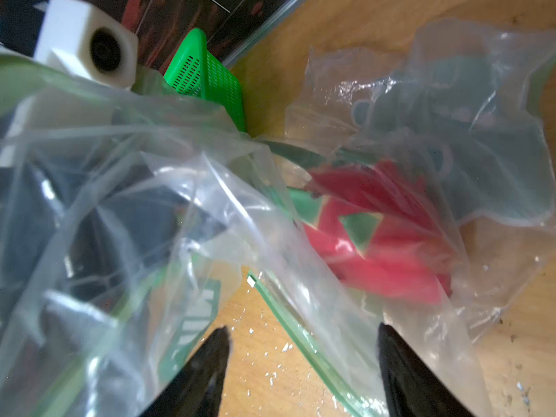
**How far does the point at (x=276, y=93) lie from the point of view of this shot? Use a full sentence.**
The z-distance from the camera to the point at (x=276, y=93) is 0.375 m.

**How far does the point at (x=515, y=35) lie from the point of view of this shot? Use a full sentence.**
The z-distance from the camera to the point at (x=515, y=35) is 0.164 m.

**How far does the point at (x=451, y=61) lie from the point of view of this shot? Use a full sentence.**
The z-distance from the camera to the point at (x=451, y=61) is 0.194 m.

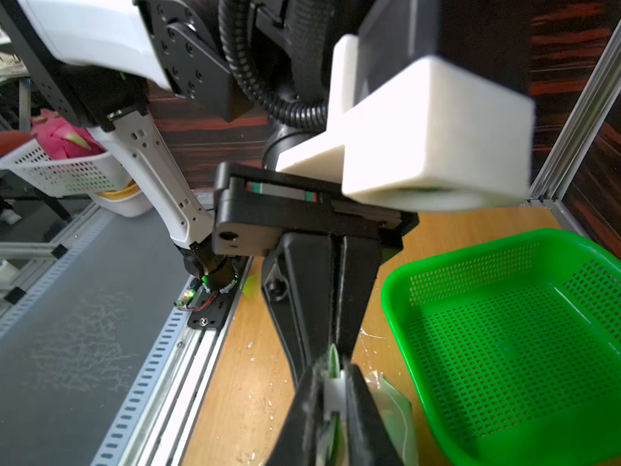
**How far does the point at (x=194, y=359) lie from the point of view of this shot? Use a full sentence.**
The z-distance from the camera to the point at (x=194, y=359) is 0.486 m.

**How far does the point at (x=167, y=282) lie from the point of view of this shot? Use a full sentence.**
The z-distance from the camera to the point at (x=167, y=282) is 0.614 m.

**How far does the point at (x=394, y=324) lie from the point of view of this shot? Use a full sentence.**
The z-distance from the camera to the point at (x=394, y=324) is 0.374 m.

